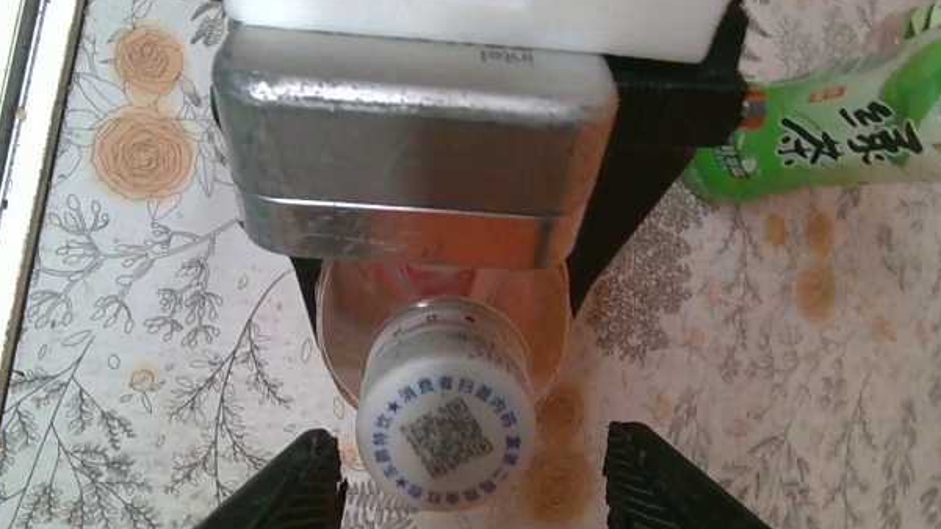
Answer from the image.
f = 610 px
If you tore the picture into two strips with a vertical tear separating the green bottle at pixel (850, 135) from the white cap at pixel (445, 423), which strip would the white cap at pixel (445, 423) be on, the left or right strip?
Left
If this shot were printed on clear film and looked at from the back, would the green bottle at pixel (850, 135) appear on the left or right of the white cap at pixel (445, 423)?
Left
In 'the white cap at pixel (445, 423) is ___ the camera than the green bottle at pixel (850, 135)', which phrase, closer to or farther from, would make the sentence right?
Closer to
